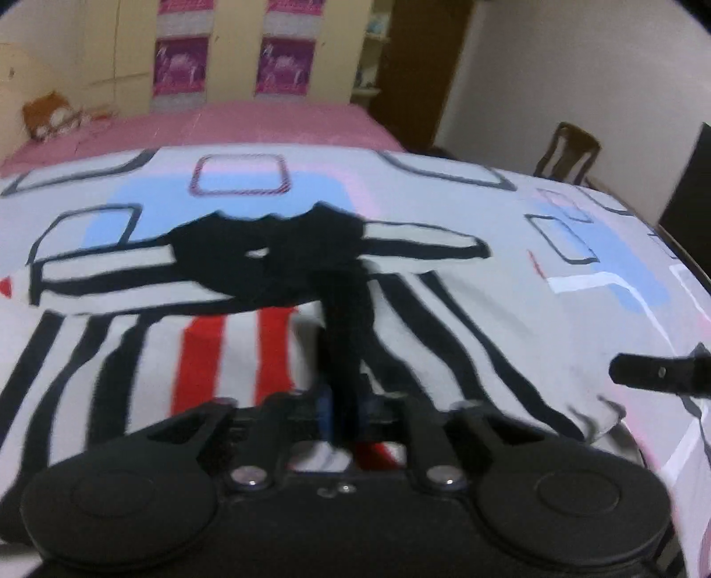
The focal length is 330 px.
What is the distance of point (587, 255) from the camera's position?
0.373 meters

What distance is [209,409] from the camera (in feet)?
0.267

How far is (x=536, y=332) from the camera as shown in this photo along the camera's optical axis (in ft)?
0.693

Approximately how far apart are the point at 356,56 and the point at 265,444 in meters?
2.711

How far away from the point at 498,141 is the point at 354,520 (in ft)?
10.459

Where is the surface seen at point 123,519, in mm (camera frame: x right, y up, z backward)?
(-37, -36, -36)

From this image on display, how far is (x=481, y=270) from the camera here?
25.0 centimetres

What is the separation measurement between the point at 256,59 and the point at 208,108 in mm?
826

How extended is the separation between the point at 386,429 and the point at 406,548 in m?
0.054

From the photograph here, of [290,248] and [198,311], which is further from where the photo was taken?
[290,248]

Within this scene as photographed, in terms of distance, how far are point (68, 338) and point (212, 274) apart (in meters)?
0.102

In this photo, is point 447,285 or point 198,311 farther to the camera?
point 447,285

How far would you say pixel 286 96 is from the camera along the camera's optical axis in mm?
2100

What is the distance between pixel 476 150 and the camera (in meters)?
2.814

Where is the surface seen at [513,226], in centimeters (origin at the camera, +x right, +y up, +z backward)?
(20.5, 9.5, -36.6)

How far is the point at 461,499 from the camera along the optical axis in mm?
50

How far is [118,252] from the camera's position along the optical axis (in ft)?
0.640

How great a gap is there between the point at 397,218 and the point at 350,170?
108mm

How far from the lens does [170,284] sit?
0.185 meters

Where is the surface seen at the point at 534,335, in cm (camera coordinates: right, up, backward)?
(13.3, -2.2, -20.9)

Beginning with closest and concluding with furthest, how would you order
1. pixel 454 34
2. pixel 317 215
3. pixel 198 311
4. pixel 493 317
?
pixel 198 311 < pixel 493 317 < pixel 317 215 < pixel 454 34

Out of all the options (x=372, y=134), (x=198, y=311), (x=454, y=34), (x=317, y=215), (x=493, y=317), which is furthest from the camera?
(x=454, y=34)

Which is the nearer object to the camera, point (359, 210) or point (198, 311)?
point (198, 311)
